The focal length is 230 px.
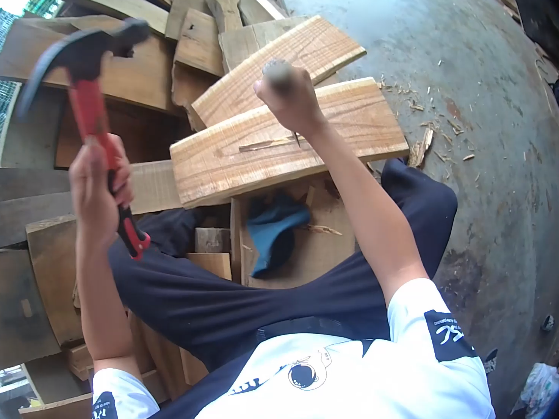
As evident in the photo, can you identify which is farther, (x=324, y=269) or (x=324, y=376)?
(x=324, y=269)

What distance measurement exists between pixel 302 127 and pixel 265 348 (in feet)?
1.05

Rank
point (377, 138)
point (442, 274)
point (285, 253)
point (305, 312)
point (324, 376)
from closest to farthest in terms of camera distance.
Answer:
point (324, 376) → point (305, 312) → point (377, 138) → point (285, 253) → point (442, 274)

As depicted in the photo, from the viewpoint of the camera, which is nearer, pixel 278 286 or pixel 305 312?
pixel 305 312

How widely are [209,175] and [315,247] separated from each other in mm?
320

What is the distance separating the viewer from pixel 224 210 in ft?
2.61

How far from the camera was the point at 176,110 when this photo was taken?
754mm

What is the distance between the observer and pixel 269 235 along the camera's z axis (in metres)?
0.54

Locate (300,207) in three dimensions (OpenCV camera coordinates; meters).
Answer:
(0.054, -0.006, 0.585)

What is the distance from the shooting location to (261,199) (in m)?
0.60

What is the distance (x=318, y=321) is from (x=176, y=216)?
0.46m

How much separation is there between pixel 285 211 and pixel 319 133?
303mm

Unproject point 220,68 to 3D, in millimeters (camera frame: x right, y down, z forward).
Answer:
(-209, -537, 753)

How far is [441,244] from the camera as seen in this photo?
1.295ft

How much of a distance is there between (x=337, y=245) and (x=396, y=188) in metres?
0.24

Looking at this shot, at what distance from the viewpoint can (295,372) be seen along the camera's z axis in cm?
22.3

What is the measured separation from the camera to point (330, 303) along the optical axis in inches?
16.25

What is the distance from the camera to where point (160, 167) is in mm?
672

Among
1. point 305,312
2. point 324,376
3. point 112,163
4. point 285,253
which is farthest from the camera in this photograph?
point 285,253

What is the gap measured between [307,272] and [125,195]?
19.42 inches

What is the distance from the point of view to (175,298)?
369mm

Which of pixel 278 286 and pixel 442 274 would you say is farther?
pixel 442 274

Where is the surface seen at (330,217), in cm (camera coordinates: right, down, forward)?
(13.2, 2.1, 59.6)
